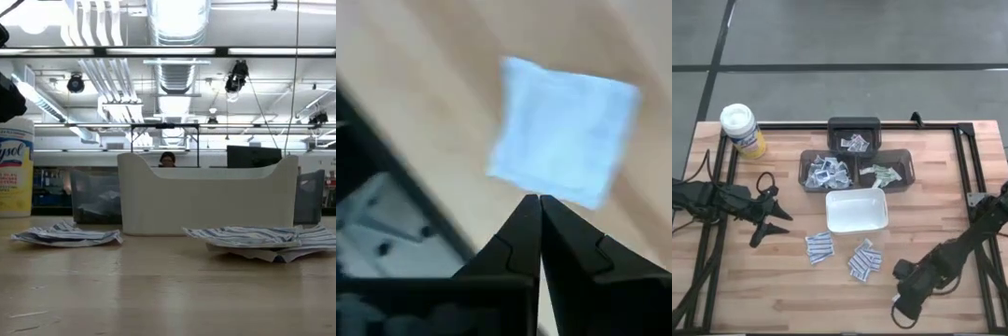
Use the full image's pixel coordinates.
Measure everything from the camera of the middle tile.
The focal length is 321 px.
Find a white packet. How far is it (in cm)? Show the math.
Position in the image: (561, 143)
Endpoints: (503, 122), (624, 149)
Size in pixels = sqrt((624 - 503)^2 + (149 - 122)^2) = 124 px
Real size ≈ 5.7 cm
Distance from the camera = focal length * real size / size in pixels = 321 * 5.7 / 124 = 14.8 cm
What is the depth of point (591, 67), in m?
0.130
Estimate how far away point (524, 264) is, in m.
0.062
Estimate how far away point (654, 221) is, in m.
0.148
